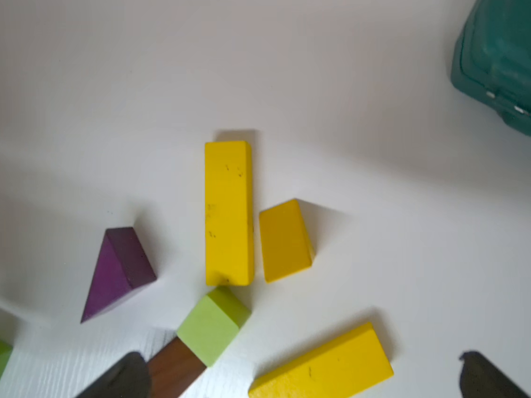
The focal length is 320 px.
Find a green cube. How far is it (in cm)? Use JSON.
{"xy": [208, 330], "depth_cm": 19.4}
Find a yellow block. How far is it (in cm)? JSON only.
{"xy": [343, 367], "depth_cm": 20.2}
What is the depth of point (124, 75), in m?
0.242
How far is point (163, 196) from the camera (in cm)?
23.3
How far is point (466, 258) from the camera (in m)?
0.217
